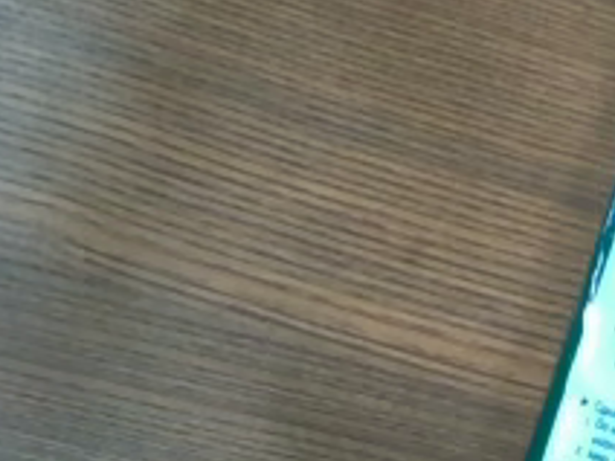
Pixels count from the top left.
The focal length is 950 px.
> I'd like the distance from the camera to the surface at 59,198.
about 23.3 cm
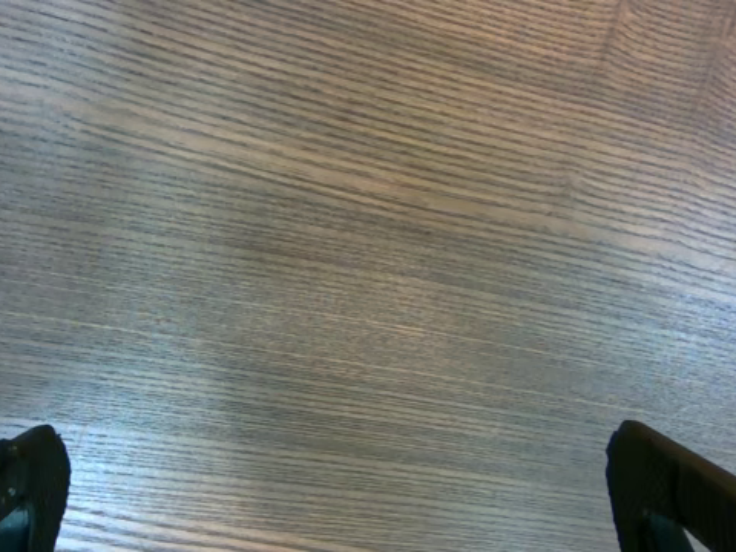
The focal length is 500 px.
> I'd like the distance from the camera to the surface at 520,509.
about 18.6 cm
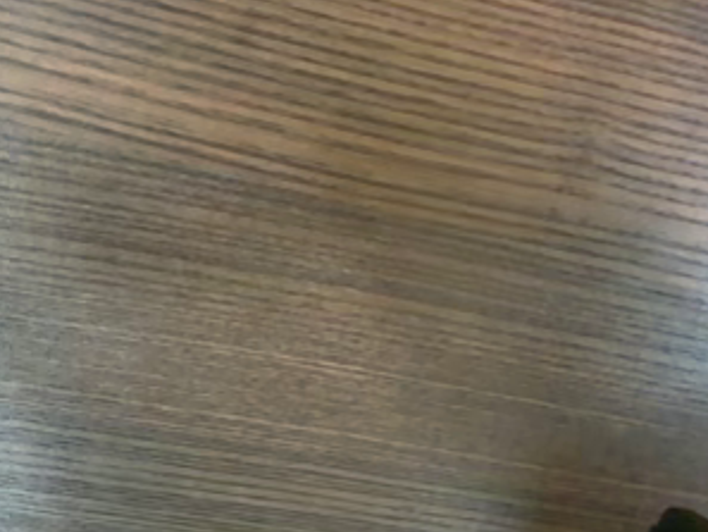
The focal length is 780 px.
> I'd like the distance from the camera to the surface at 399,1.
about 16.1 cm
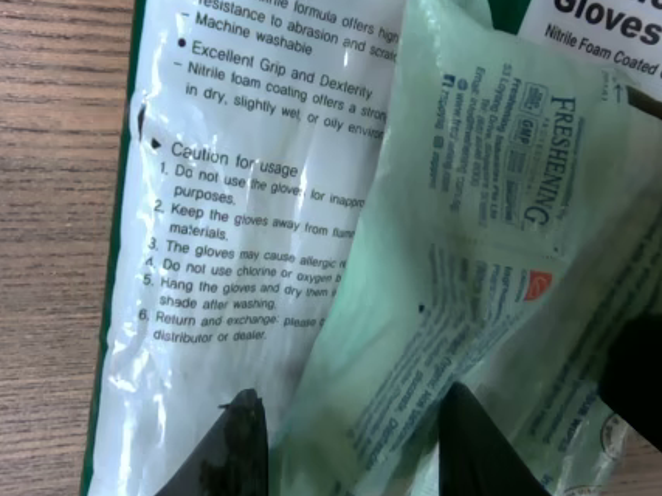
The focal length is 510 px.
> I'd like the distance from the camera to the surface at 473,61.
about 7.8 cm
